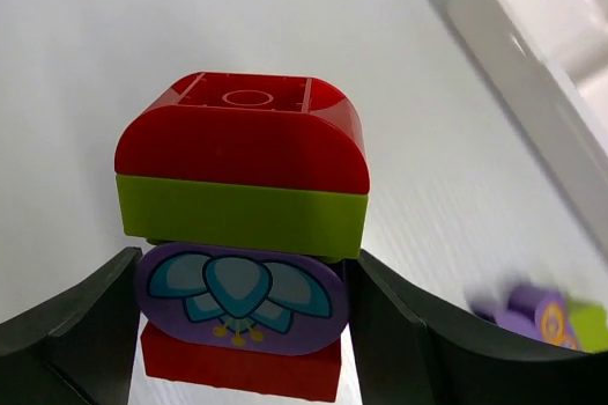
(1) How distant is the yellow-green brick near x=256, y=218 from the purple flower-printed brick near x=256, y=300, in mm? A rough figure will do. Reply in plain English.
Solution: It comes to 27 millimeters.
